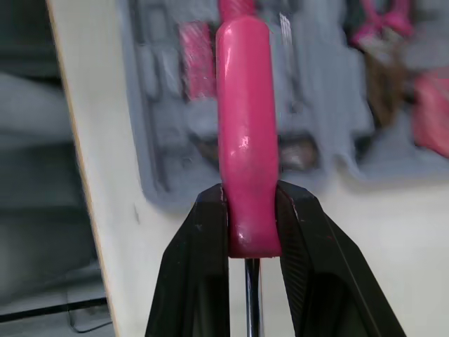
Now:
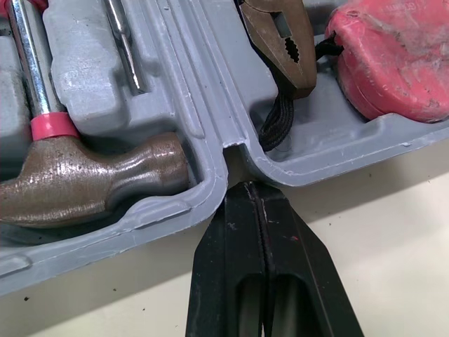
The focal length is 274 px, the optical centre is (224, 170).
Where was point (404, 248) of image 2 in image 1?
[406, 220]
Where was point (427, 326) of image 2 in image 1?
[403, 257]
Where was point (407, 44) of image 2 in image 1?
out of view
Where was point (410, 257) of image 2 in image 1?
[408, 225]
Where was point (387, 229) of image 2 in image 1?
[400, 209]
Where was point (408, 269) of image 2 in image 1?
[404, 231]
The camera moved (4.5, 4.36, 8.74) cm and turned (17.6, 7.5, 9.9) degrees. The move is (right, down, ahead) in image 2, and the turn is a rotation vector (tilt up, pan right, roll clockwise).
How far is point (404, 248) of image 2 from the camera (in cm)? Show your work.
Same point in image 1: (406, 220)
Lens distortion: small
With the camera's turn undone = (406, 220) rotated by (-17.6, -7.5, -9.9) degrees = (384, 276)
Disparity in y = 276 − 248 = 28 px
Pixels from centre = 276 − 170 = 106 px
Depth = (focal length × move down − pixels from centre × move ahead) ÷ disparity = (274 × 4.36 − 106 × 8.74) ÷ 28 = (1194.64 − 926.44) ÷ 28 = 268.2 ÷ 28 = 9.6 cm
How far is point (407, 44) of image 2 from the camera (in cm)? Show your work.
Same point in image 1: out of view, so can't triangulate
Depth ≈ 9.7 cm
